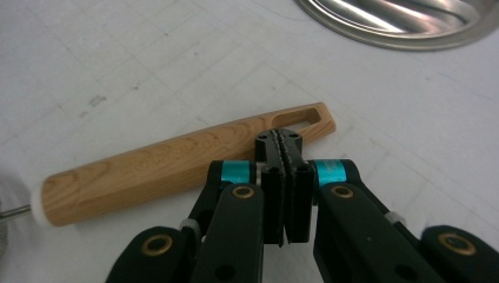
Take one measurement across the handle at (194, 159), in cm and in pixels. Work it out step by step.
Real span ≈ 12.9 cm
Opposite edges: (32, 207), (332, 119)
Apparent span = √((332 − 32)² + (207 − 119)²) = 313 px
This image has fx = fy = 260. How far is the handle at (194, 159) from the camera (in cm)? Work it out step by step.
Depth = focal length × real span ÷ apparent span = 260 × 12.9 ÷ 313 = 10.7 cm
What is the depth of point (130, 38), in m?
0.16
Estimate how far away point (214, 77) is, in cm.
14.1
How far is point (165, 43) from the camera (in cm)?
15.3
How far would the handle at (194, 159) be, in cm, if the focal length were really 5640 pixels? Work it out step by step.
Depth = focal length × real span ÷ apparent span = 5640 × 12.9 ÷ 313 = 232.4 cm
